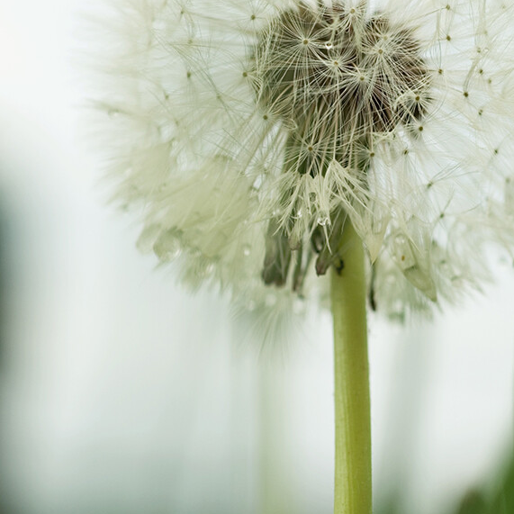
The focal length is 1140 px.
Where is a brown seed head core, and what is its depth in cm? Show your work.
Pixel: (332, 106)
Edges: (294, 287), (354, 9)
Size in pixels = √((354 − 294)² + (287 − 9)²) = 284 px
Real size ≈ 2.5 cm
Distance from the camera = focal length × real size ÷ size in pixels = 1140 × 2.5 ÷ 284 = 10.0 cm
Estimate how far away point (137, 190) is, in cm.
10.5
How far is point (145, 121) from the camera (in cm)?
10.6
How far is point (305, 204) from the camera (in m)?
0.097
